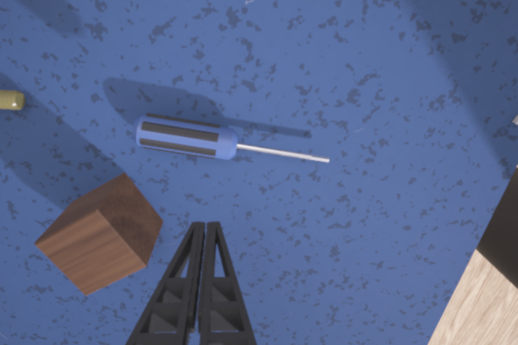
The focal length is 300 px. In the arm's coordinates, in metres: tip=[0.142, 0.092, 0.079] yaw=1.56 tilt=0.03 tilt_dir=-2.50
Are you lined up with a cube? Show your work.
Cube: pixel (102, 235)
Going straight down, the gripper lands at: (216, 165)
Error right in the picture ≈ -0.052 m
Error up in the picture ≈ -0.018 m
Picture right, in the arm's axes = (cos(yaw), sin(yaw)) = (cos(1.56), sin(1.56)) = (0.011, 1.000)
Picture up, in the arm's axes = (-sin(yaw), cos(yaw)) = (-1.000, 0.011)
Move = error right · picture right + error up · picture up = -0.052 · (0.011, 1.000) + (-0.018) · (-1.000, 0.011) = (0.017, -0.052) m
New position = tip + move = (0.142, 0.092) + (0.017, -0.052) = (0.159, 0.040) m
Distance to move = √(0.017² + (-0.052)²) = 0.055 m
Lined up (within 0.02 m)? 0.055 ≥ 0.02, so no
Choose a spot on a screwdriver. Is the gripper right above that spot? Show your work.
Screwdriver: pixel (197, 139)
Going straight down, the gripper lands at: (216, 165)
Error right in the picture ≈ -0.007 m
Error up in the picture ≈ 0.023 m
Picture right, in the arm's axes = (cos(yaw), sin(yaw)) = (cos(1.56), sin(1.56)) = (0.011, 1.000)
Picture up, in the arm's axes = (-sin(yaw), cos(yaw)) = (-1.000, 0.011)
Move = error right · picture right + error up · picture up = -0.007 · (0.011, 1.000) + 0.023 · (-1.000, 0.011) = (-0.023, -0.007) m
New position = tip + move = (0.142, 0.092) + (-0.023, -0.007) = (0.119, 0.085) m
Distance to move = √((-0.023)² + (-0.007)²) = 0.024 m
Lined up (within 0.02 m)? 0.024 ≥ 0.02, so no
